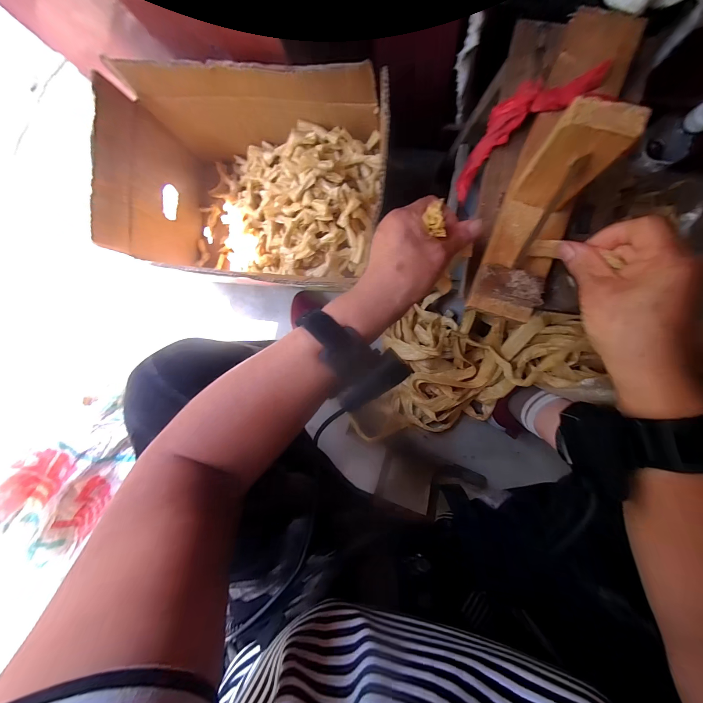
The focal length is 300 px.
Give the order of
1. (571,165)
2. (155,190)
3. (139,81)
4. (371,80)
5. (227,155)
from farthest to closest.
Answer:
(227,155), (155,190), (139,81), (371,80), (571,165)

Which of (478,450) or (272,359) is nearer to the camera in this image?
(272,359)

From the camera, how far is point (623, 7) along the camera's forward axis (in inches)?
10.35

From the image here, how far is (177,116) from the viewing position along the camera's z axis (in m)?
0.55

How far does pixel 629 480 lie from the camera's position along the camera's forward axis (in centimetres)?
22.7

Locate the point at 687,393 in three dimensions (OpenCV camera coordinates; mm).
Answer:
(222, 28, 195)

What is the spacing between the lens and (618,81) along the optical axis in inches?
10.45

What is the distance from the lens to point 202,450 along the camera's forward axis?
0.681 feet

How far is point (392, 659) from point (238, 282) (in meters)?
0.71

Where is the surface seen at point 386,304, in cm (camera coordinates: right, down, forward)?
(2.8, -3.8, 23.8)

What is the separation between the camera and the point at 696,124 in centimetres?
41.0

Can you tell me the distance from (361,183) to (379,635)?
606mm

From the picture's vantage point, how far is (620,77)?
26.4 cm

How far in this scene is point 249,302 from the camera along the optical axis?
0.73 metres

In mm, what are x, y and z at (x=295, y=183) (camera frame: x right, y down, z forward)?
(-94, -281, 494)

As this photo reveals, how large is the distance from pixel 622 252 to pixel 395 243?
182 millimetres

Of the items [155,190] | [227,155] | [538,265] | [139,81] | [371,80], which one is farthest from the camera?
[227,155]

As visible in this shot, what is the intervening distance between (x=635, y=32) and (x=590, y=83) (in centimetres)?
5.5

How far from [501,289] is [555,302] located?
70mm

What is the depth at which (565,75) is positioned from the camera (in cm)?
27.6

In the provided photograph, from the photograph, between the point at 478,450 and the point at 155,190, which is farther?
the point at 478,450

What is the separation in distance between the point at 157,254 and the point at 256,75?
369 mm
